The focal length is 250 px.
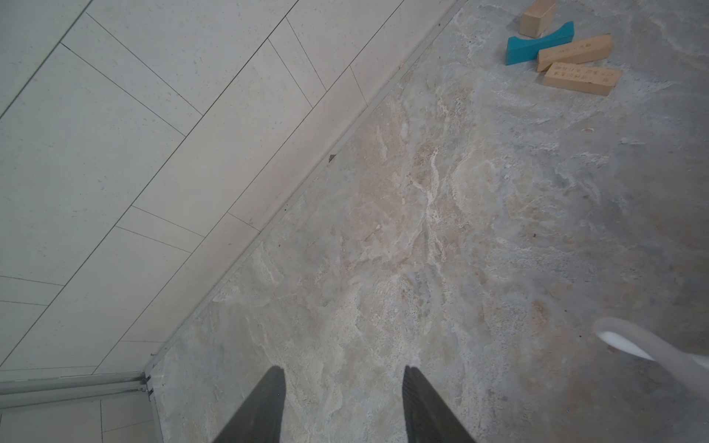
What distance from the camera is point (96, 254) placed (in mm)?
365

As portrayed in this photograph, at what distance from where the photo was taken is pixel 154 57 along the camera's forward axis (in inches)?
11.51

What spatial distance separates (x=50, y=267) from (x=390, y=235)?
47.4cm

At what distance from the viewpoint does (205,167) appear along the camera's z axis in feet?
1.296

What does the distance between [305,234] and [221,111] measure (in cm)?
21.6

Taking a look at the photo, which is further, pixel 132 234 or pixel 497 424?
pixel 132 234

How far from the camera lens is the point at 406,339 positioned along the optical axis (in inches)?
12.46

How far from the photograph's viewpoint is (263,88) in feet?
1.236

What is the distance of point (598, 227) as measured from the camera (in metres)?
0.275

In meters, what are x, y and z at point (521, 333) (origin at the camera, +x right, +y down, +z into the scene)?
(0.194, 0.104, 0.272)

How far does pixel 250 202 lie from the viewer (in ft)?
1.538

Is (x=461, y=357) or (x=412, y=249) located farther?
(x=412, y=249)

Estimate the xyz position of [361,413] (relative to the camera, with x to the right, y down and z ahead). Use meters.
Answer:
(0.021, 0.212, 0.310)

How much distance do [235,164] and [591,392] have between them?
0.521 meters

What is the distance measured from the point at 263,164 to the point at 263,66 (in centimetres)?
14.3

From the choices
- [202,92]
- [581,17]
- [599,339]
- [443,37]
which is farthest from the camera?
[443,37]

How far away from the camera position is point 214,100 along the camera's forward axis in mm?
351

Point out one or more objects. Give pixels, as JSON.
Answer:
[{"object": "cord", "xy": [629, 343]}]
